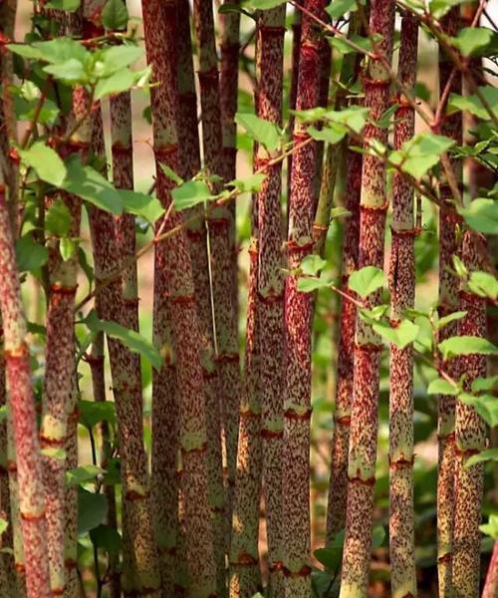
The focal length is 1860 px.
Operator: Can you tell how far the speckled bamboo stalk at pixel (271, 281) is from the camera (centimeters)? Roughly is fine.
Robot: The depth is 187cm.
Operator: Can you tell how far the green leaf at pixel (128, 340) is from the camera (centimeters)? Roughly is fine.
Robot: The depth is 163cm.
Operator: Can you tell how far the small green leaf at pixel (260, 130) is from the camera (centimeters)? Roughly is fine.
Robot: The depth is 164cm.
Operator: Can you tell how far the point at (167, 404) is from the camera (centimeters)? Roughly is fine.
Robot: The depth is 201cm.
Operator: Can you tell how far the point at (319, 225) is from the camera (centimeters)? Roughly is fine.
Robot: The depth is 193cm.
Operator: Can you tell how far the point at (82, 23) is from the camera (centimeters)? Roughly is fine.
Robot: The depth is 176cm.
